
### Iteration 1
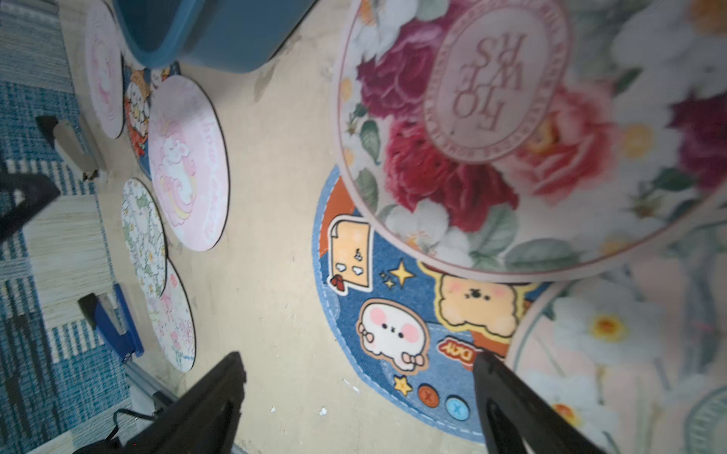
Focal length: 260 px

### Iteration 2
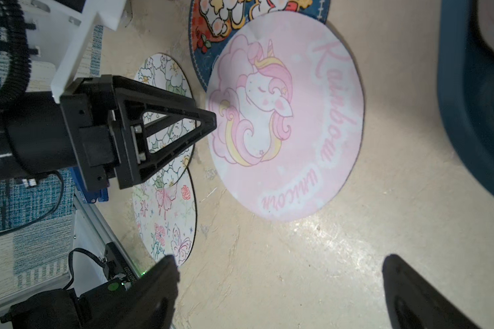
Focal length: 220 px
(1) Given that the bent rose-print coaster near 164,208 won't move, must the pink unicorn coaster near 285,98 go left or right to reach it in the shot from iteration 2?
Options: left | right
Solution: left
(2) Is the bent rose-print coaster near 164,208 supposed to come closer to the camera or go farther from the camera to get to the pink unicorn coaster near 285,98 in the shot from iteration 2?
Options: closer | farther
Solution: closer
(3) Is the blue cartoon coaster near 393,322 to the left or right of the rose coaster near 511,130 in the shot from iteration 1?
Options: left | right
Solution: left
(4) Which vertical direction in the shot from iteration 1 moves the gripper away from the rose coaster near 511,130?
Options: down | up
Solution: down
